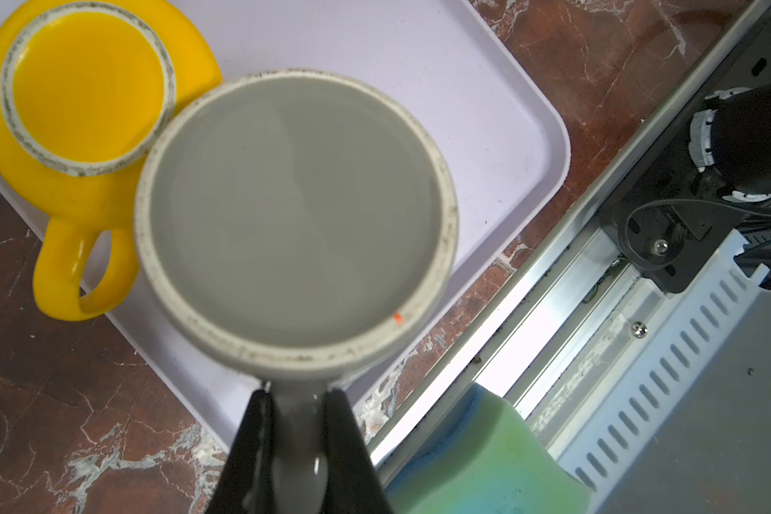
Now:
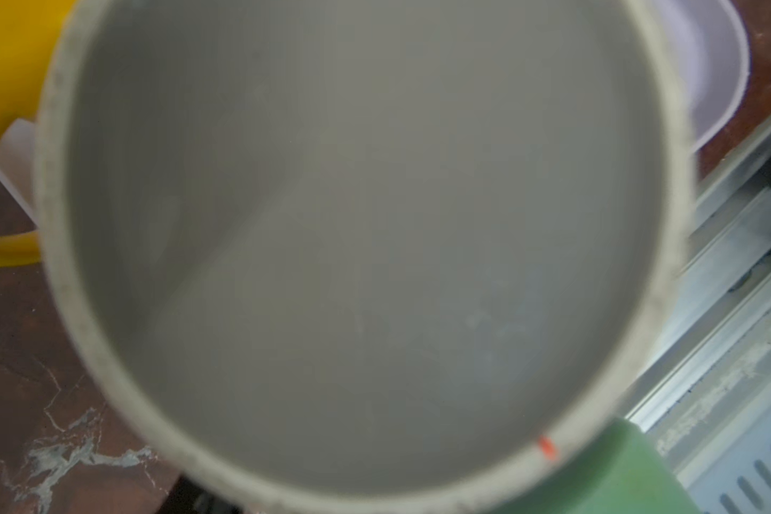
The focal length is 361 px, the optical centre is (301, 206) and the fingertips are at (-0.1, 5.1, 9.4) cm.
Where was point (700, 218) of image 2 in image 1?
[558, 250]
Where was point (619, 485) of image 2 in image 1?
[498, 445]
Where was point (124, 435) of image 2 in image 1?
[143, 441]
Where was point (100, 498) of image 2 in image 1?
[125, 496]
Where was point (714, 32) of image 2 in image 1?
[549, 127]
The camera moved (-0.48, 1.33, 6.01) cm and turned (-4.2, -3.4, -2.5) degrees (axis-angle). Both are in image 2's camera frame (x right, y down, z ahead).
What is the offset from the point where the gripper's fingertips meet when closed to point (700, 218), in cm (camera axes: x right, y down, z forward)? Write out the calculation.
Same point in image 1: (558, 250)
Lens distortion: small
Corrected for the turn = (558, 250) rotated by (4.2, 3.4, 2.5) degrees = (588, 237)
Shift in x = 588 − 700 = -112 px
Pixels from centre = 588 − 301 = 287 px
Depth = (focal length × move right − pixels from centre × move ahead) / shift = (361 × (-0.48) − 287 × 6.01) / (-112) = (-173.28 − 1724.87) / (-112) = -1898.15 / (-112) = 16.9 cm
Right of the camera = (x − centre x) × depth / focal length = (700 − 301) × 16.9 / 361 = 18.7 cm
Down from the camera = (y − centre y) × depth / focal length = (218 − 206) × 16.9 / 361 = 0.6 cm
From the fingertips = (right, down, depth) − fingertips = (18.7, 0.6, 16.9) − (-0.1, 5.1, 9.4) = (18.8, -4.5, 7.5) cm
Would the fingertips close on that exact spot? no
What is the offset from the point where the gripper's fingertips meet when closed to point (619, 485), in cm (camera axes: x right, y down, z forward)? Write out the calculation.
Same point in image 1: (498, 445)
Lens distortion: small
Corrected for the turn = (498, 445) rotated by (4.2, 3.4, 2.5) degrees = (507, 424)
Shift in x = 507 − 619 = -112 px
Pixels from centre = 507 − 301 = 206 px
Depth = (focal length × move right − pixels from centre × move ahead) / shift = (361 × (-0.48) − 206 × 6.01) / (-112) = (-173.28 − 1238.06) / (-112) = -1411.34 / (-112) = 12.6 cm
Right of the camera ≈ 11.2 cm
Down from the camera ≈ 9.2 cm
From the fingertips = (right, down, depth) − fingertips = (11.2, 9.2, 12.6) − (-0.1, 5.1, 9.4) = (11.3, 4.1, 3.2) cm
Would the fingertips close on that exact spot? no
